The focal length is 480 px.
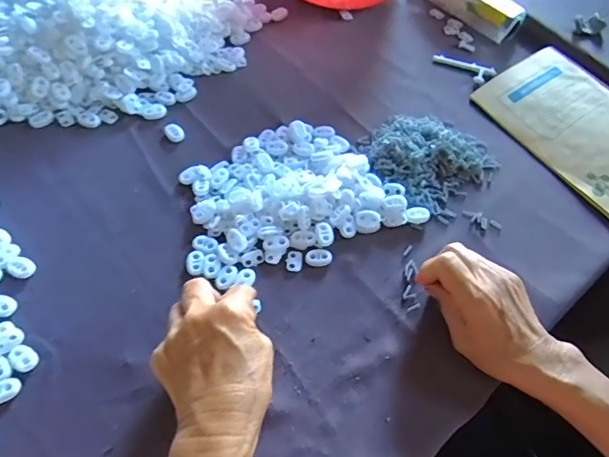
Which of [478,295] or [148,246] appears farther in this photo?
[148,246]

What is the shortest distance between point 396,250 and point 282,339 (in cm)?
12.8

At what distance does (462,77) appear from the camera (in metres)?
0.55

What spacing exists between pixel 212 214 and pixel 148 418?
175 mm

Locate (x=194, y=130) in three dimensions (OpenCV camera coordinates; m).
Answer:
(-0.112, -0.102, 0.516)

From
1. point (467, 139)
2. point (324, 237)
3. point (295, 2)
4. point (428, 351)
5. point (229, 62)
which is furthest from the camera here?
point (295, 2)

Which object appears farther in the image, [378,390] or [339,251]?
[339,251]

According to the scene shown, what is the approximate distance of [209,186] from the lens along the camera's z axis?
47.0 centimetres

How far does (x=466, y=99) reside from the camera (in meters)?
0.53

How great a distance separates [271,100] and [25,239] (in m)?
0.27

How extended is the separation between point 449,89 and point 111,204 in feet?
1.25

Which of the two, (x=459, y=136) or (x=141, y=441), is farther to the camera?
(x=459, y=136)

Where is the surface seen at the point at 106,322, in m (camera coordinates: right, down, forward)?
(-0.155, 0.075, 0.408)

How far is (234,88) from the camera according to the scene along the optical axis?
1.806 ft

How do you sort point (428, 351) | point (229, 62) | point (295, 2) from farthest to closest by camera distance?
1. point (295, 2)
2. point (229, 62)
3. point (428, 351)

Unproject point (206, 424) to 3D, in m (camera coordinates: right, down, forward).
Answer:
(-0.057, 0.117, 0.297)

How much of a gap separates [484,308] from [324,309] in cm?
13.3

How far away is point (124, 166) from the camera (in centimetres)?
49.4

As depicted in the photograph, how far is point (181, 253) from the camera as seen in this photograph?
1.433 ft

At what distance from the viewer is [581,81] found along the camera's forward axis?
518 mm

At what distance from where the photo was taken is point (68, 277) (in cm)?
43.4

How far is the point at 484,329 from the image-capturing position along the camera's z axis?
0.34 meters

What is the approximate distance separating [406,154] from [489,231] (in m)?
0.11
